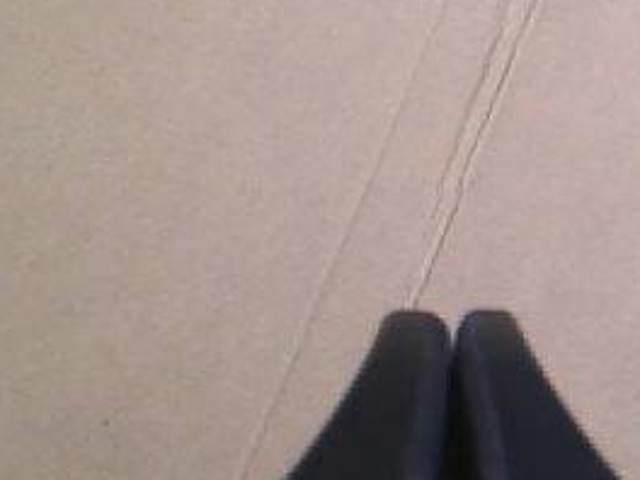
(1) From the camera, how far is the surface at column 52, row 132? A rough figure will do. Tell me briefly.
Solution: Somewhere near 313 millimeters.
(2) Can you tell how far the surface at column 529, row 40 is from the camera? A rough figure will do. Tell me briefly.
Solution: Close to 307 millimeters.
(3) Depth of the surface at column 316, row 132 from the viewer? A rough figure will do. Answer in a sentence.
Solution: I'd say 306 millimeters.
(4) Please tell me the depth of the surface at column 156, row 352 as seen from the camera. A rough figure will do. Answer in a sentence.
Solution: The camera is 295 millimeters from the surface at column 156, row 352.
